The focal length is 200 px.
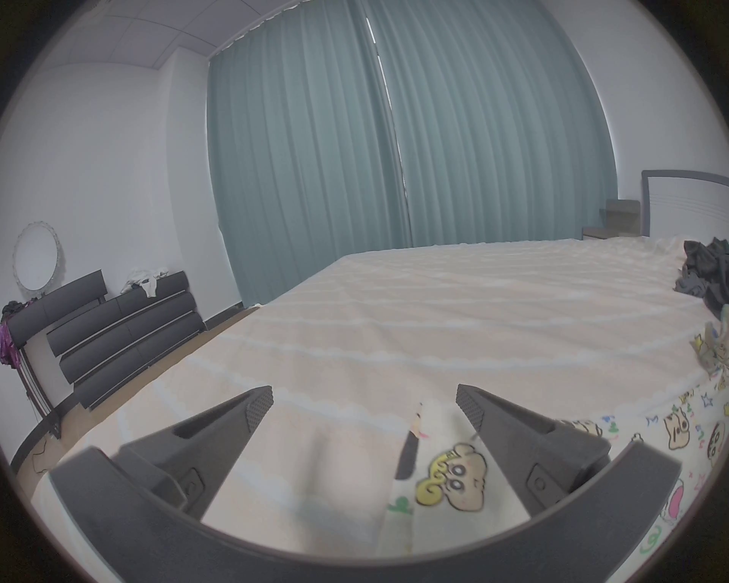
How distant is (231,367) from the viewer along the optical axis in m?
0.225

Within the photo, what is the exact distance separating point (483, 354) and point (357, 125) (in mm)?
1408

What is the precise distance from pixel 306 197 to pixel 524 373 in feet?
4.830

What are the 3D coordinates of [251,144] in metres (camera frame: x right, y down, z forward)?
(-0.911, -1.187, 1.222)

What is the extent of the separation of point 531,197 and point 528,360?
132.3 centimetres

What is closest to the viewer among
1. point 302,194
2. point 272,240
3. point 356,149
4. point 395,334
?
point 395,334

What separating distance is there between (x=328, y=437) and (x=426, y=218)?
122.5 centimetres

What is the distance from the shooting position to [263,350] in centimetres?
26.0

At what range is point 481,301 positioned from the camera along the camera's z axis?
289 mm

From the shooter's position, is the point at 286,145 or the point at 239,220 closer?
the point at 286,145

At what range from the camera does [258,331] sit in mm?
324

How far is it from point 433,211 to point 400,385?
1171mm

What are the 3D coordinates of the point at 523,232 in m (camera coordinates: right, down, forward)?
(0.999, -0.369, 0.998)

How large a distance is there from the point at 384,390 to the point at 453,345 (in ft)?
0.314

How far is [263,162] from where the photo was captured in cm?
126.0

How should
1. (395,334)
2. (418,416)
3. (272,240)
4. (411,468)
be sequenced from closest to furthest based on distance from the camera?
(411,468)
(418,416)
(395,334)
(272,240)

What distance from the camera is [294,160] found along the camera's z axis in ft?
3.950

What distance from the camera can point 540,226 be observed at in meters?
0.948

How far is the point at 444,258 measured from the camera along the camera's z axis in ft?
2.046

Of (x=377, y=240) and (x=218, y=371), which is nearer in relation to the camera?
(x=218, y=371)

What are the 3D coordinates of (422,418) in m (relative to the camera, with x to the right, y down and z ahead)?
(0.042, 0.093, 0.124)

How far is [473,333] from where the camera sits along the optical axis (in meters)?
0.216

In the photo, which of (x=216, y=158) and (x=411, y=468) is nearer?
(x=411, y=468)
